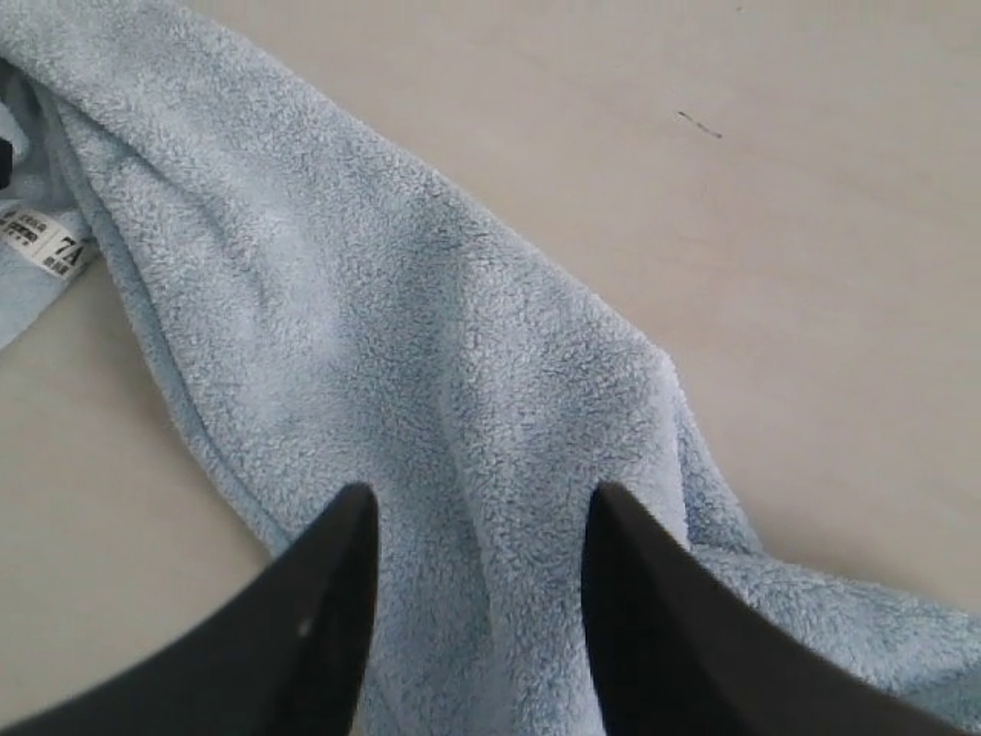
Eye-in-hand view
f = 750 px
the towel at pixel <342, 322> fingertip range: 194 mm
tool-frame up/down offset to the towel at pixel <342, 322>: Down 29 mm
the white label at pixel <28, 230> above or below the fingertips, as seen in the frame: Above
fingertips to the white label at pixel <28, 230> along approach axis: 227 mm
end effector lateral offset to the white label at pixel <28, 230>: Left 196 mm
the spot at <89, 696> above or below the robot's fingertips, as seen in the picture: Below
